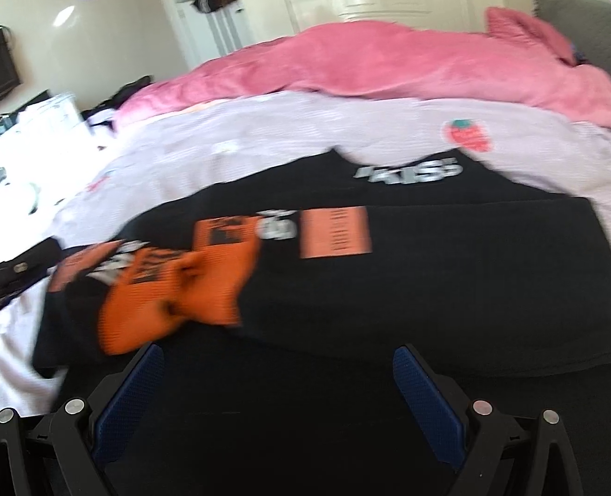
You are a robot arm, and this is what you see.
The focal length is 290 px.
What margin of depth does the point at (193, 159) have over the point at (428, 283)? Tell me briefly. That's about 20.5 cm.
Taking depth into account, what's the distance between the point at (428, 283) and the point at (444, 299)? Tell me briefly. approx 1.5 cm
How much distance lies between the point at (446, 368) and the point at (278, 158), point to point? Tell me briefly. Roughly 27.1 cm.
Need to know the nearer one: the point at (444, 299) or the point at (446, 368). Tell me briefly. The point at (446, 368) is closest.
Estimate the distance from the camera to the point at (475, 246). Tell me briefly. About 16.8 cm.
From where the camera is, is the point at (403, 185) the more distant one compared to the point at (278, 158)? No
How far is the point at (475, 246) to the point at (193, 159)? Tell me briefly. I get 34.9 cm.
